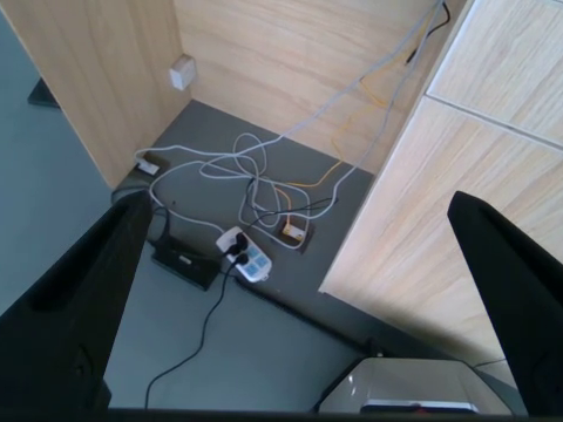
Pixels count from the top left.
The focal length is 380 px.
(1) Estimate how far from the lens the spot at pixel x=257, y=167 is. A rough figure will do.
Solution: 121 cm
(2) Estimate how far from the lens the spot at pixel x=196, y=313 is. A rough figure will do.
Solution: 101 cm
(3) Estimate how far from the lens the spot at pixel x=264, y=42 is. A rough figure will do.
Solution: 102 cm
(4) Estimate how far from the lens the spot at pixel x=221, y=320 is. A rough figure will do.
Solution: 101 cm
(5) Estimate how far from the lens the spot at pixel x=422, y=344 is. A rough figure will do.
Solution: 100 cm
